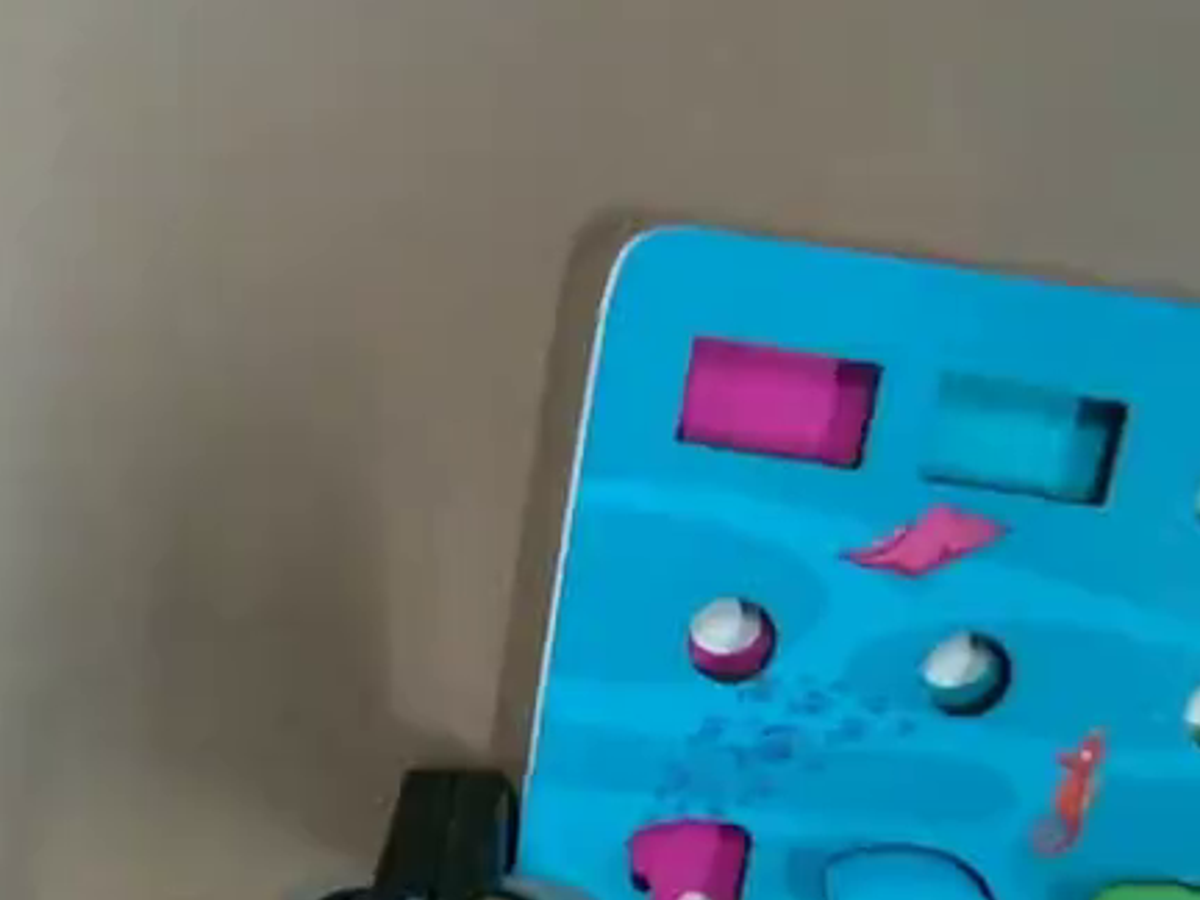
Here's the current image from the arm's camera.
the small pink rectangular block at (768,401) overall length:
2.4 centimetres
